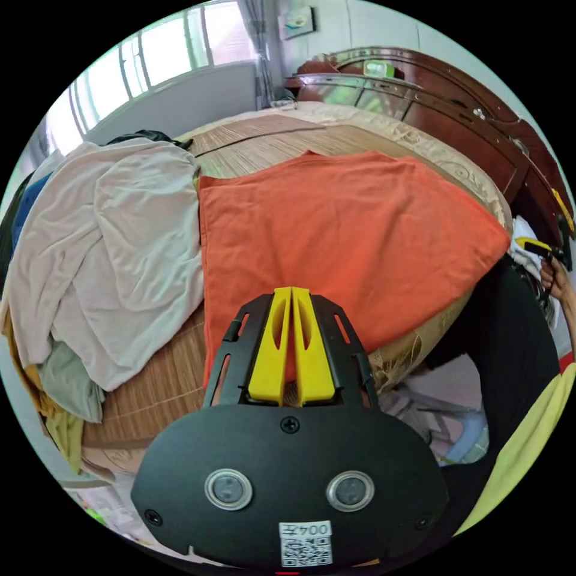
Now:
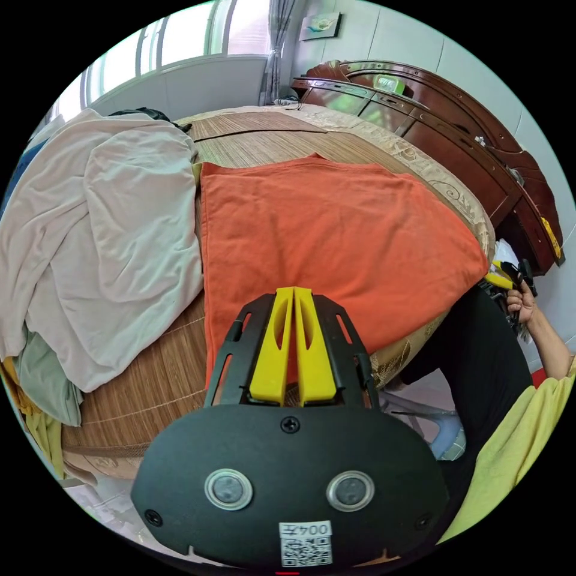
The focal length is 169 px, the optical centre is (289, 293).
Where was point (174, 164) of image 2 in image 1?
[177, 181]
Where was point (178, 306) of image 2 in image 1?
[185, 311]
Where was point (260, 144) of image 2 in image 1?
[259, 150]
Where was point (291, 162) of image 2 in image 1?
[285, 163]
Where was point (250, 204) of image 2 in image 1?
[245, 211]
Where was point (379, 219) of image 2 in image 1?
[379, 207]
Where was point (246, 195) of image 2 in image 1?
[241, 203]
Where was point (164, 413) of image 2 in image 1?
[172, 406]
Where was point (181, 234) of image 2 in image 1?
[186, 247]
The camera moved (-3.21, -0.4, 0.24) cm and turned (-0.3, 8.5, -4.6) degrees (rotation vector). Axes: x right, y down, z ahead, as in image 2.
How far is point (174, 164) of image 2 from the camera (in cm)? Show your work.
In image 1: (177, 181)
Lens distortion: too large to triangulate
Depth by eye: about 22.8 cm
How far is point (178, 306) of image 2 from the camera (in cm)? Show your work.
In image 1: (185, 311)
Lens distortion: too large to triangulate
Depth by eye: about 15.3 cm
